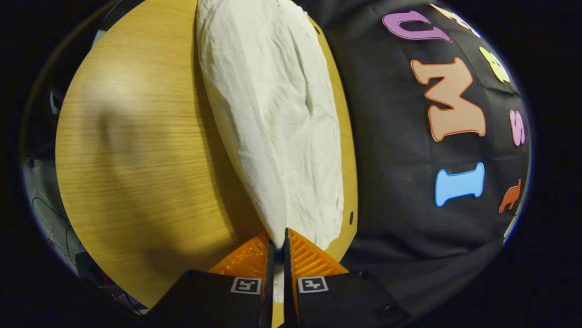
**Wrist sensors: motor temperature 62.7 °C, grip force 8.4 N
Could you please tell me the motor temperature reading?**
62.7 °C

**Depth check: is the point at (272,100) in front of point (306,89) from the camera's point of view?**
Yes

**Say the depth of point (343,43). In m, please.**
0.607 m

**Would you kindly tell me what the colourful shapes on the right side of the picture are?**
They are colourful letters on a black background.

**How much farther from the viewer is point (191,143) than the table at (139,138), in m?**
0.032 m

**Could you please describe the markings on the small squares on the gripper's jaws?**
They have blocky black-and-white marker patterns.

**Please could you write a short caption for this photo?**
Gripper at the end of a white cloth on a table

